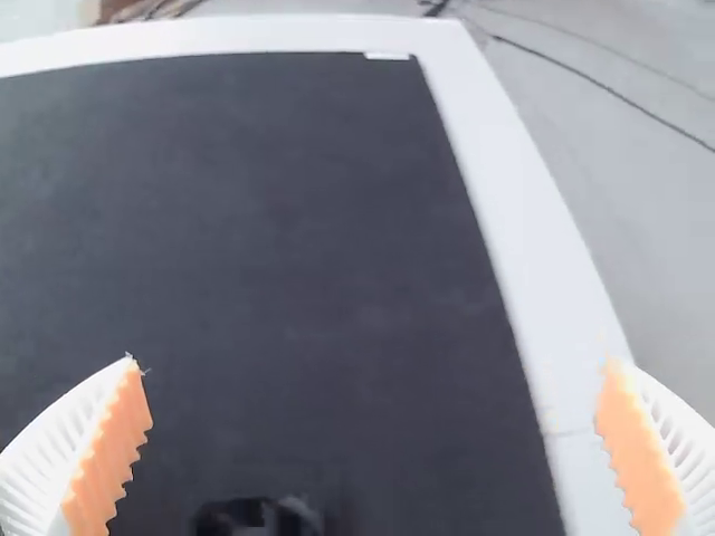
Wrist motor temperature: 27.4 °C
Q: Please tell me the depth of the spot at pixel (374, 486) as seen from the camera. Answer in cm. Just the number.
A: 44.5
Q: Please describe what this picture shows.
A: A gripper with ribbed white fingers and orange pads is held over a dark flat surface with a white border, with a blurry black object near the bottom edge.
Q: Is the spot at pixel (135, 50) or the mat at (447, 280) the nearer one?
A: mat at (447, 280)
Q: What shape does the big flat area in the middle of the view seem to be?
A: It looks rectangular, though part of it is out of view.
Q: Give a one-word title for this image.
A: Gripper
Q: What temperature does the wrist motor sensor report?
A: 27.4 °C
